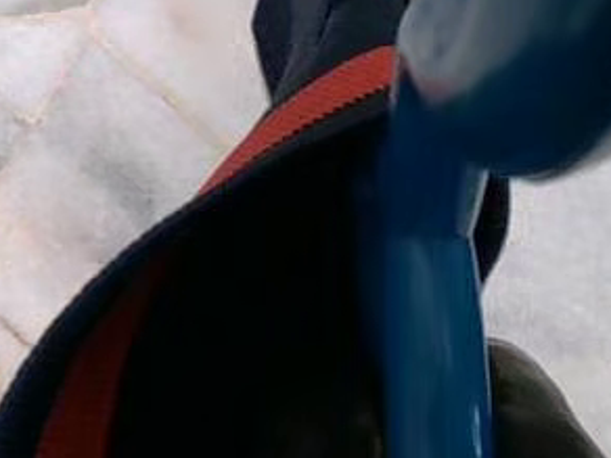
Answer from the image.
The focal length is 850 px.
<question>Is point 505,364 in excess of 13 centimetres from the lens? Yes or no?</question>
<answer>No</answer>
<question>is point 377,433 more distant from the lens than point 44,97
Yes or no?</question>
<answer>No</answer>
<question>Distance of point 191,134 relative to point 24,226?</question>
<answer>15.5 centimetres</answer>
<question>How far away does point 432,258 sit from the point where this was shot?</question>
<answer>6.9 centimetres</answer>
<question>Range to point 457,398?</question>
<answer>6.5 centimetres</answer>
